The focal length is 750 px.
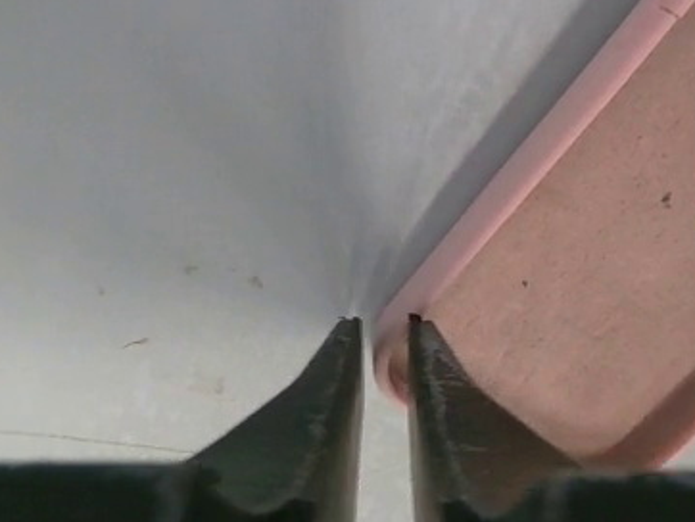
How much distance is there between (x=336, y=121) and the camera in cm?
13.3

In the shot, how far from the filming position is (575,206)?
145mm

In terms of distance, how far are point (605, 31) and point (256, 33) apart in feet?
0.198

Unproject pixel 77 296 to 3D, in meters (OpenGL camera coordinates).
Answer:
(-0.051, -0.007, -0.147)

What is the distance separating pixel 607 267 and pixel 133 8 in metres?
0.102

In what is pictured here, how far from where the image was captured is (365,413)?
0.167 m

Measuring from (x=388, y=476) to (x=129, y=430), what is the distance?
60mm

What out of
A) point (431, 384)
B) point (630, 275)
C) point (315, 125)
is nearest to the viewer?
point (431, 384)

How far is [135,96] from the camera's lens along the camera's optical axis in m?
0.128

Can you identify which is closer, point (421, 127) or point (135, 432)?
point (421, 127)

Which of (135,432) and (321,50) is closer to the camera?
(321,50)

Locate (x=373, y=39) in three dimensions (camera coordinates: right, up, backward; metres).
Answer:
(0.004, 0.038, -0.126)

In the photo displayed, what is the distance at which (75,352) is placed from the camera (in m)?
0.153

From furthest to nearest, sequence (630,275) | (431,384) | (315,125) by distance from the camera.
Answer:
(630,275) → (315,125) → (431,384)

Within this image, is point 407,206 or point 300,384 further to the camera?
point 407,206

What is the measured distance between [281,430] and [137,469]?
58mm

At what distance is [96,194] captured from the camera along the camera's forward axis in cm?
13.6

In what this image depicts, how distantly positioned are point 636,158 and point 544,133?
0.020m

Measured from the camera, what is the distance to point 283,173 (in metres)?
0.137

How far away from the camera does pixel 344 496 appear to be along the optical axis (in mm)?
104

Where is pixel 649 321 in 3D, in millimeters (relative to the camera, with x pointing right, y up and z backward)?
(66, -13, -160)

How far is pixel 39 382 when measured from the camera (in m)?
0.156

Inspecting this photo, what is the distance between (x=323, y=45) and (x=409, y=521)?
0.388ft
